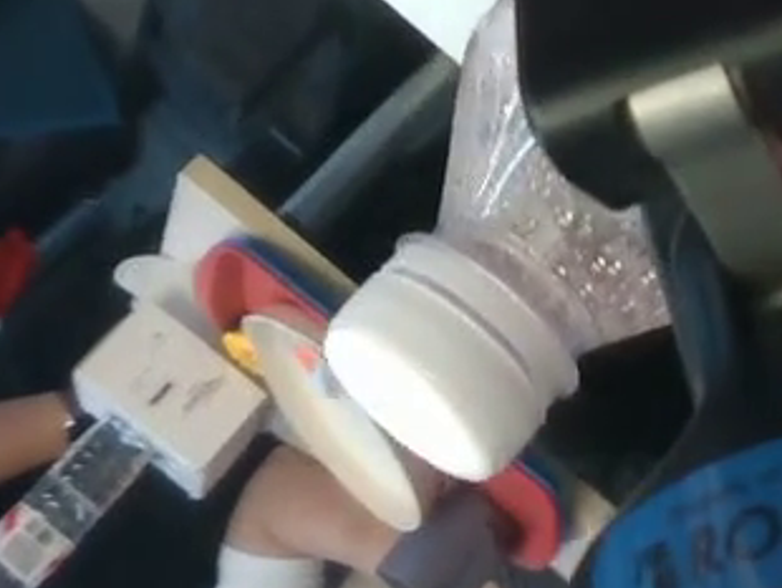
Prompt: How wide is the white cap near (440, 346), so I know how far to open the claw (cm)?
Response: 3.2 cm

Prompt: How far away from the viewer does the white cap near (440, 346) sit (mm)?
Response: 206 mm

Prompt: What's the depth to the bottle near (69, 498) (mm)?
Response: 1308 mm

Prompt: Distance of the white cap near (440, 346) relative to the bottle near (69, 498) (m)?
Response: 1.211 m

